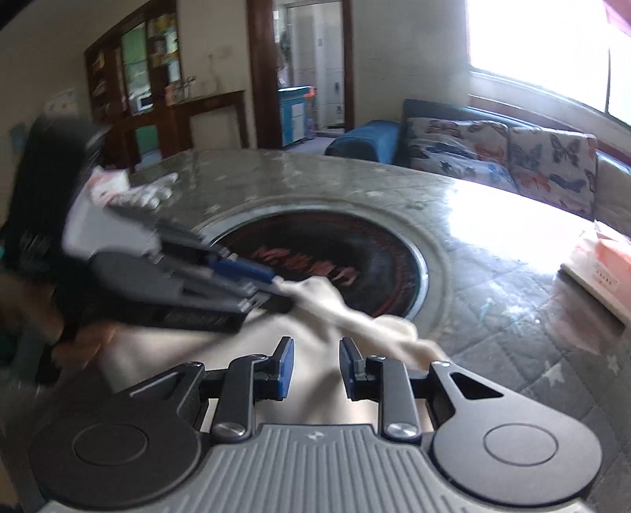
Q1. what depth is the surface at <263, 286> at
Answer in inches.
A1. 8.0

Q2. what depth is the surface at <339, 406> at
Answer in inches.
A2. 5.5

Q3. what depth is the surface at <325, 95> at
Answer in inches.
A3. 146.2

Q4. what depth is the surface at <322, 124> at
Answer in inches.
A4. 154.1

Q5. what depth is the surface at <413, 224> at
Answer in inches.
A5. 13.3

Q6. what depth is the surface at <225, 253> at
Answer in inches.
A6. 8.4

